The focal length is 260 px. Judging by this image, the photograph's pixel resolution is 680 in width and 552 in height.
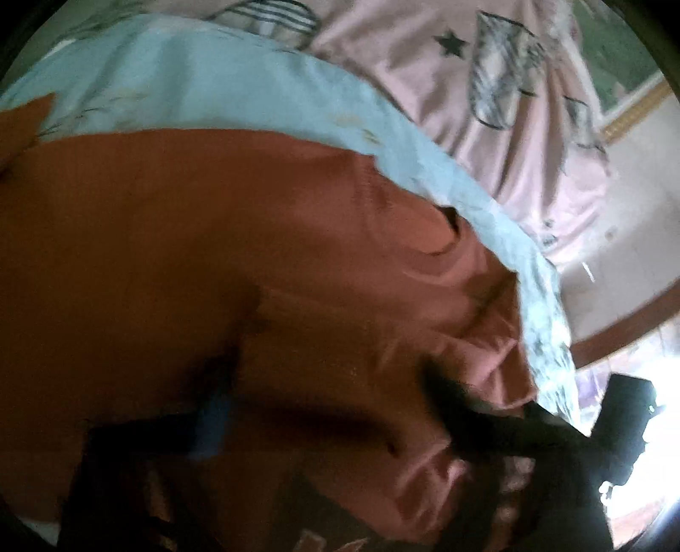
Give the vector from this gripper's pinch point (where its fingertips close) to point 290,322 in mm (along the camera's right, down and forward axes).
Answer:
(-22, -15, 2)

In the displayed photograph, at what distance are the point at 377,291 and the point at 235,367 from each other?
11.1 cm

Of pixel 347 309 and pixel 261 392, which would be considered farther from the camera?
pixel 347 309

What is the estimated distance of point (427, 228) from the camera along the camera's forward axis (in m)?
0.241

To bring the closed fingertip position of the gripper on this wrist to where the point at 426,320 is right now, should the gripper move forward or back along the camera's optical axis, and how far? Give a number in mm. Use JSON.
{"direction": "forward", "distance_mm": 80}

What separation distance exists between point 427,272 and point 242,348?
18.1cm

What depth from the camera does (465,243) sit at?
0.919 ft

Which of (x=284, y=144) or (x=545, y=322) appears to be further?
(x=545, y=322)

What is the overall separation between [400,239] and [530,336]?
374mm

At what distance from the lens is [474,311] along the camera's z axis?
0.905ft

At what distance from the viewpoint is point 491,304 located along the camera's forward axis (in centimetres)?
30.3

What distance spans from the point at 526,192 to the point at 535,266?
20.0cm

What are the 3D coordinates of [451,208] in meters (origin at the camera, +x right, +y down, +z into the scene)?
(0.147, -0.096, 0.296)

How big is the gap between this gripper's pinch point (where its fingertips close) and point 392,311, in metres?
0.072

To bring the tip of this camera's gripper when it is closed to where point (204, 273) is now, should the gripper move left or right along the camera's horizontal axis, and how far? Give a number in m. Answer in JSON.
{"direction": "left", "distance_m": 0.063}

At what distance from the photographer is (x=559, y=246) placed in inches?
24.31

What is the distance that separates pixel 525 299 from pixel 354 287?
0.427 m

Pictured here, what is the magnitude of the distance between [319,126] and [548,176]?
1.773ft

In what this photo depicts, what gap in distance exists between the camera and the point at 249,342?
0.117 m

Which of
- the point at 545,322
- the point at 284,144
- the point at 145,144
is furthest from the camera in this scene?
the point at 545,322

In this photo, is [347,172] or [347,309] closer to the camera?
[347,309]

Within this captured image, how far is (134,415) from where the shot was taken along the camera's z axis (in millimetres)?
73

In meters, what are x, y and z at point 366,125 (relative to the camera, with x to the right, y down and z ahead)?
(0.036, -0.179, 0.254)

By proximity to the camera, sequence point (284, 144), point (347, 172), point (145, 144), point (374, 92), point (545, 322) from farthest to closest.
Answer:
point (545, 322) → point (374, 92) → point (347, 172) → point (284, 144) → point (145, 144)

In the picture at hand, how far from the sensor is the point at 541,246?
1.981 feet

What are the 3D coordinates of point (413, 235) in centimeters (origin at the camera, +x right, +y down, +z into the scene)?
(7.1, -4.5, 22.7)

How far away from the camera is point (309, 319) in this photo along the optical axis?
13.9 centimetres
